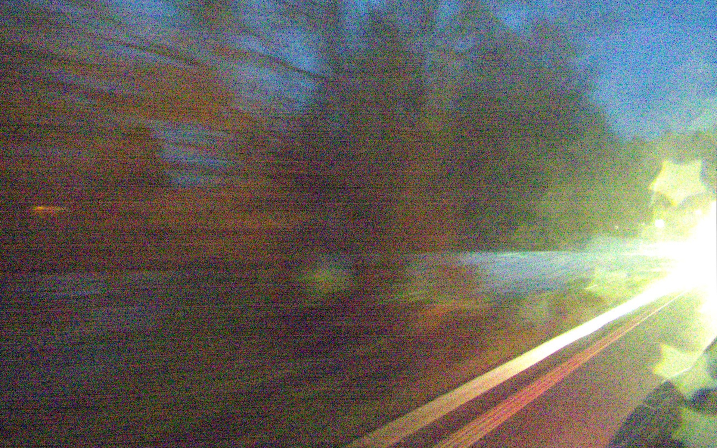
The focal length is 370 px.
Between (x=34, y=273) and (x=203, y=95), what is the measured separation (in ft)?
4.88

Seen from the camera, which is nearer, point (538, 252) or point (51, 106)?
point (51, 106)

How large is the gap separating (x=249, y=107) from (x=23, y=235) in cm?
154

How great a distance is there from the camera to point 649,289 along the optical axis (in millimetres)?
7698

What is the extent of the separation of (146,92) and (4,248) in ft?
4.16

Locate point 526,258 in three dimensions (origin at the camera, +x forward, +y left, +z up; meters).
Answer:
(16.82, -7.85, -1.71)

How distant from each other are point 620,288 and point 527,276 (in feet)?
14.9

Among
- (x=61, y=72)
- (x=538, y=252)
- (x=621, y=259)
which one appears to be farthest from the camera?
(x=538, y=252)

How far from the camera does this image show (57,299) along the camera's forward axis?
13.3 meters

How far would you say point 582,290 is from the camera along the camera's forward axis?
7797 millimetres

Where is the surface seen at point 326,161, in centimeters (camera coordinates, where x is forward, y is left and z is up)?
(621, 45, 95)

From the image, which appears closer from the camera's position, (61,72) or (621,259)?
(61,72)

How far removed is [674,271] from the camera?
1020cm

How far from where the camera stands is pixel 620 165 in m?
49.3

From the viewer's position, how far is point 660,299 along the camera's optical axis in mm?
7273

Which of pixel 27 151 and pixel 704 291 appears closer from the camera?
pixel 27 151

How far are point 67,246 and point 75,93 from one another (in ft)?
3.23

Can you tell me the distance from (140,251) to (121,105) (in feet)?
3.38

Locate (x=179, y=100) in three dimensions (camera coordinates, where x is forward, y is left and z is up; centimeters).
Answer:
(292, 137, 90)

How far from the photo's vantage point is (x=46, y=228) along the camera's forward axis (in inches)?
89.4

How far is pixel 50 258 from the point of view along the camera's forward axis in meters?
2.36

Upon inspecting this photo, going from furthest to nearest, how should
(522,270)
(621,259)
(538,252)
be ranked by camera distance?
(538,252) → (621,259) → (522,270)

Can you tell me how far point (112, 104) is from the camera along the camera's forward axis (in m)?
2.57
